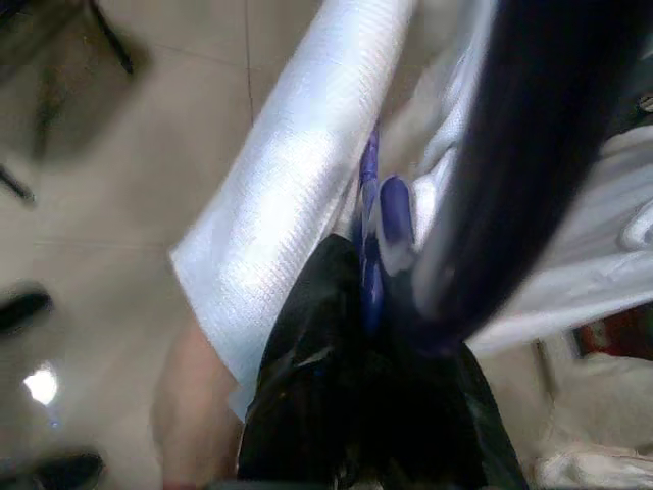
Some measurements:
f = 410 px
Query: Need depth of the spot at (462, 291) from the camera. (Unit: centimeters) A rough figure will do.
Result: 9 cm
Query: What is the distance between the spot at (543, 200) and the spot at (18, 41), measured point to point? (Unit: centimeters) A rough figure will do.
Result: 119 cm
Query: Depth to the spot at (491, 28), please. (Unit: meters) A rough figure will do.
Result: 0.08 m
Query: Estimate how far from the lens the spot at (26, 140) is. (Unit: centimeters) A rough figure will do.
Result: 86 cm
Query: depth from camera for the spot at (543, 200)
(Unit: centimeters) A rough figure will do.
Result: 8 cm
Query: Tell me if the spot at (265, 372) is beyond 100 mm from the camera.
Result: no
